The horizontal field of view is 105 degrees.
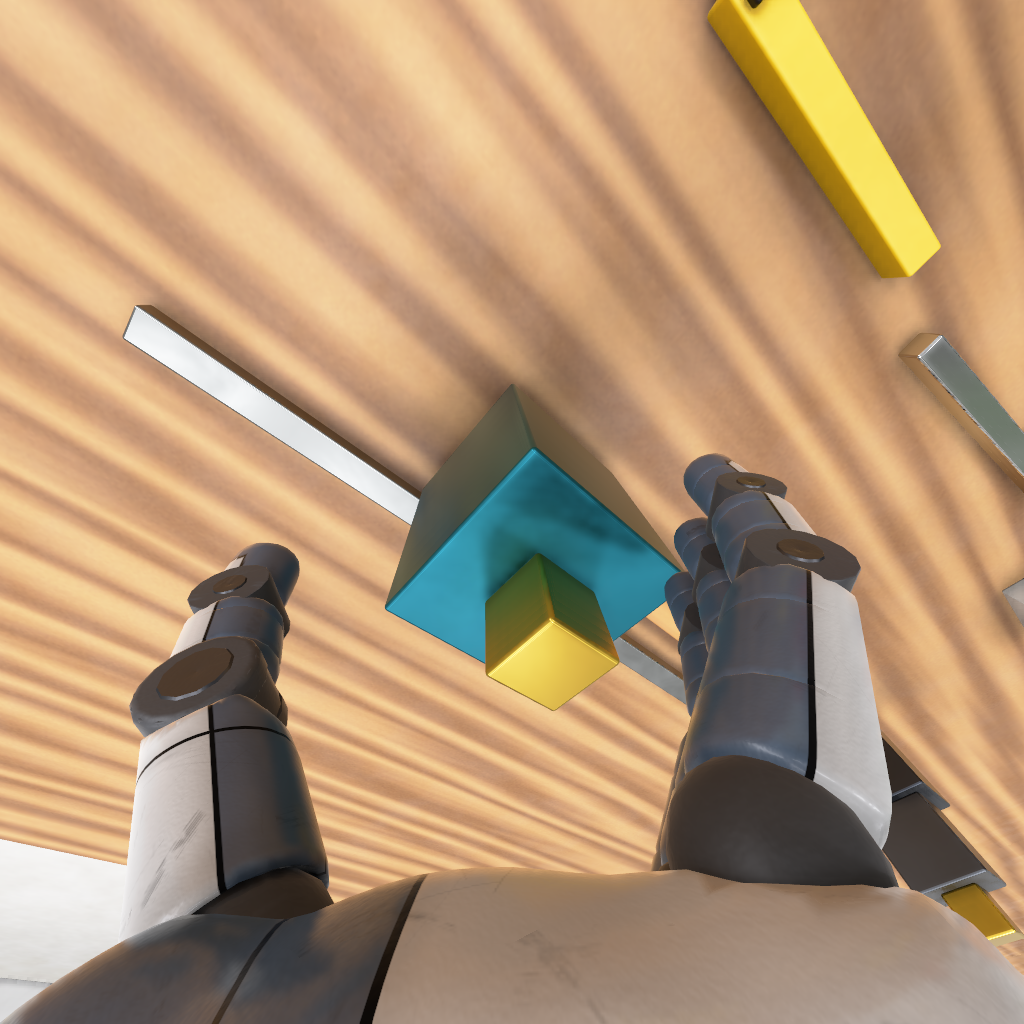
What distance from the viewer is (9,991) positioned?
291.0cm

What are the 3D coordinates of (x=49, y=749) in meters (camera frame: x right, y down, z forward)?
(-0.497, 0.255, 0.416)

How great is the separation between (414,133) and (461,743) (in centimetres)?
53.6

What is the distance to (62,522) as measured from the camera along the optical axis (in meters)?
0.293

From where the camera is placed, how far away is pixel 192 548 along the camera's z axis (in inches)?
12.22

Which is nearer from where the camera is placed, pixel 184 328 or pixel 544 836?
pixel 184 328

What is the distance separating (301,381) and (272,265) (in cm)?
6.5

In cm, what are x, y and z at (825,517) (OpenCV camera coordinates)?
(27.1, 0.5, 33.5)

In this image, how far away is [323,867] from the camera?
0.189ft

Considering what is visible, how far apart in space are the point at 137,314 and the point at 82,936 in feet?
15.618

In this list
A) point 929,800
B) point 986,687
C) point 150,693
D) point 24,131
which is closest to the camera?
point 150,693

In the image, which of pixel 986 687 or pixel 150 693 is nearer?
pixel 150 693

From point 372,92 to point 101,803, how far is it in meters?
0.759

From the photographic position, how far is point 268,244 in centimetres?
22.0

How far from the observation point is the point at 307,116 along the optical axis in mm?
196

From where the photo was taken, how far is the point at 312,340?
245 mm

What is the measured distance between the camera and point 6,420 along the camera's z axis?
0.256m

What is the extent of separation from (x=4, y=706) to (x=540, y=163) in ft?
2.175

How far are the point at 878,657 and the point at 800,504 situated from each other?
25.6 cm

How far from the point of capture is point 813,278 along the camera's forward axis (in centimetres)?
24.6

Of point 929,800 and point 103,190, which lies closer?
point 103,190

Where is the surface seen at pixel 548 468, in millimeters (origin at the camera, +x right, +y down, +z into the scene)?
(14, -16, 145)

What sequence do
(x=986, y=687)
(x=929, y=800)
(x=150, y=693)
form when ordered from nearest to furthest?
(x=150, y=693) → (x=929, y=800) → (x=986, y=687)
